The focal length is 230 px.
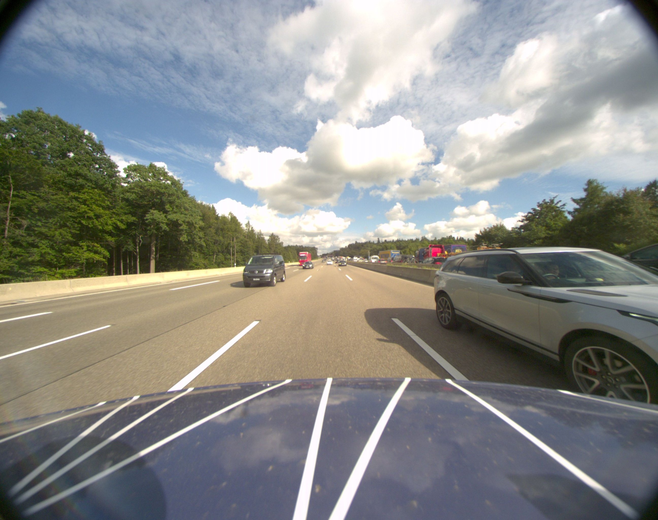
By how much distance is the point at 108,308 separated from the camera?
9.14m

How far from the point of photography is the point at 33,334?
19.2ft

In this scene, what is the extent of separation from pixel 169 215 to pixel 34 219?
15.8 metres

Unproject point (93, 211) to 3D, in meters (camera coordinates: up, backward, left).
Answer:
(7.89, -35.75, 36.65)

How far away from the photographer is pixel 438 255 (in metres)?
36.3

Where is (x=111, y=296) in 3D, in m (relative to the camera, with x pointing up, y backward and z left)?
(-1.84, -12.37, 11.69)

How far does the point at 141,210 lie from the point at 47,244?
1851 centimetres

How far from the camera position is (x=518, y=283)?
443 cm

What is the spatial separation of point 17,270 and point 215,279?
2543 cm

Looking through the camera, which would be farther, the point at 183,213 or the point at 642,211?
the point at 183,213

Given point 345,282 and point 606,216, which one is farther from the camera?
point 606,216

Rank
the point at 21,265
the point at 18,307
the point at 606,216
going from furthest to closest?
the point at 606,216 → the point at 21,265 → the point at 18,307

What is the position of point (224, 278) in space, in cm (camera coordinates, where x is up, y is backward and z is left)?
(-162, -2336, 1072)

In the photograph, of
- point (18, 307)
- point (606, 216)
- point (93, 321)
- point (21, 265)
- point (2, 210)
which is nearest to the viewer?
point (93, 321)

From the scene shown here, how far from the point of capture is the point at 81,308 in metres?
9.26

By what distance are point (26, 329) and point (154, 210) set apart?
164 feet

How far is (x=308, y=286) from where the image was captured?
14.9 meters

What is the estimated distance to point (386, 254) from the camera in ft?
220

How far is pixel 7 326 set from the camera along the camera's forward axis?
6767 mm

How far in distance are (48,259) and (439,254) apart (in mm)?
55827

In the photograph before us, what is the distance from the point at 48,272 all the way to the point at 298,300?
4277cm

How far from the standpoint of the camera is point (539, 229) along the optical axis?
128 feet
